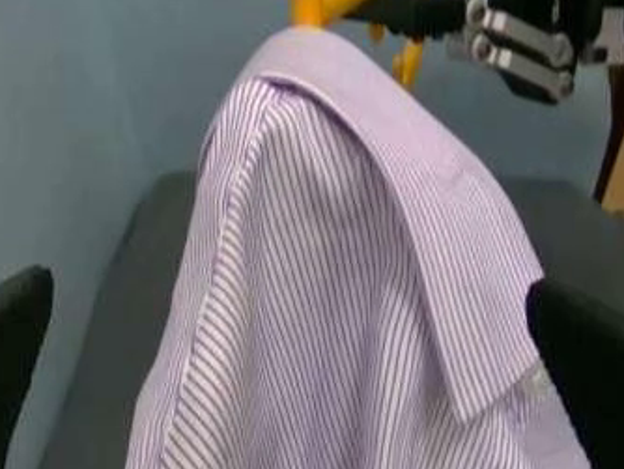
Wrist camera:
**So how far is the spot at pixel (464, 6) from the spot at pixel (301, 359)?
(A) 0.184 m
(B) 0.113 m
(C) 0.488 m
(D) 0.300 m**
A

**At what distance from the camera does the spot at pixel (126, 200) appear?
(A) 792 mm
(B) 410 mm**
A

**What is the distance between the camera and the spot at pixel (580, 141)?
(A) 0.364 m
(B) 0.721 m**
B

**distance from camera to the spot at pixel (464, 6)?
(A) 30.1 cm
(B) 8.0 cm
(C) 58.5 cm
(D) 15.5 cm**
A

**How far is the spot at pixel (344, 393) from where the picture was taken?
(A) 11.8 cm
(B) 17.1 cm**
B

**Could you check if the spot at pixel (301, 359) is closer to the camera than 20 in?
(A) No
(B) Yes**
B

